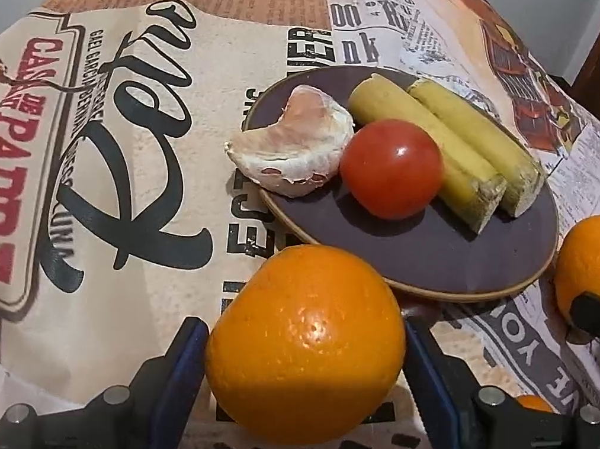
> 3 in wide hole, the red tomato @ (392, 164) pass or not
Yes
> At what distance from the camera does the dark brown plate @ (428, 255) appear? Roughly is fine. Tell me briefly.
Looks like 7 in.
